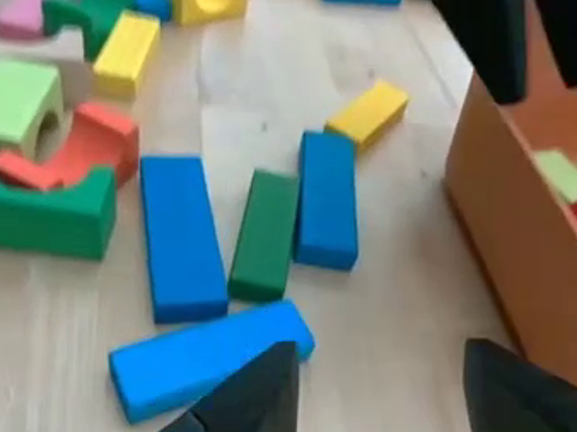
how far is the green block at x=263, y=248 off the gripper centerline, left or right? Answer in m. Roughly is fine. left: 0.04 meters
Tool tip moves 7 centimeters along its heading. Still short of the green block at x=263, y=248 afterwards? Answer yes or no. yes
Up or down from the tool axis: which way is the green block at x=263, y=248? down
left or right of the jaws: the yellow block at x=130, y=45 left
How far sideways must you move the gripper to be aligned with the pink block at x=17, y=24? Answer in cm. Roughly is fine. left: 18 centimeters
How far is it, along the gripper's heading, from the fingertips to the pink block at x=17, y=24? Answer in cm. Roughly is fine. 24 centimeters
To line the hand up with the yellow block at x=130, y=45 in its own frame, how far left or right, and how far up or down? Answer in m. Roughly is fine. left: 0.12 meters, then up: 0.07 meters
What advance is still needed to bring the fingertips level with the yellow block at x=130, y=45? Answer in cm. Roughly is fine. 25 centimeters
